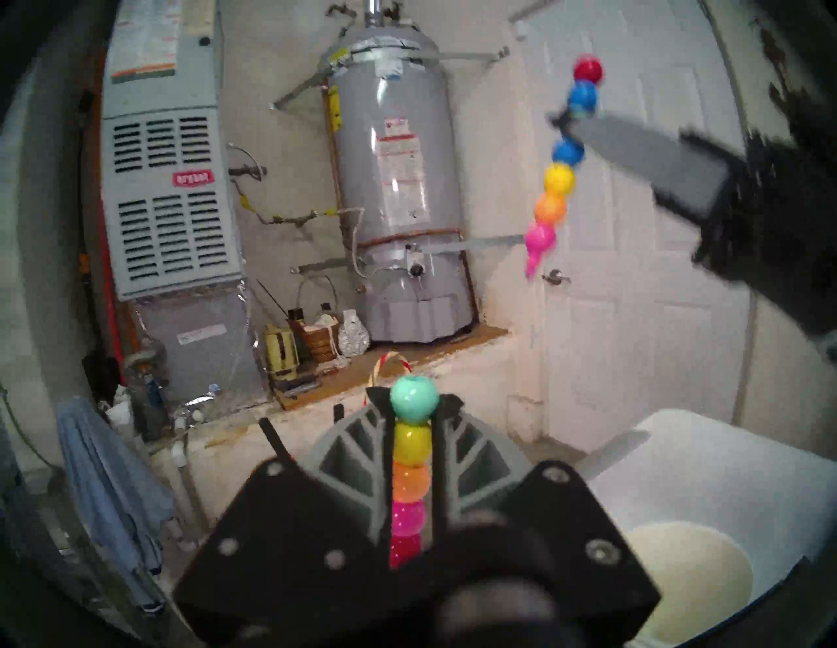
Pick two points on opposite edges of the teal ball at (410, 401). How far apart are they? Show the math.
Physical span ≈ 1.6 cm
Edge pixels: (400, 418), (427, 377)
Span in pixels = sqrt((427 - 400)^2 + (418 - 377)^2) = 49 px
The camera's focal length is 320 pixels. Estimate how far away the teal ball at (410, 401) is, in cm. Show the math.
Depth = focal length * physical span / span in pixels = 320 * 1.6 / 49 = 10.4 cm
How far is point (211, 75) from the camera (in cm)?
76.7
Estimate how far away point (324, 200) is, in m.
1.75
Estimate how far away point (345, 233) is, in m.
1.45
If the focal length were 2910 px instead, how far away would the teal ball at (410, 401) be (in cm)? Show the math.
Depth = focal length * physical span / span in pixels = 2910 * 1.6 / 49 = 95.0 cm
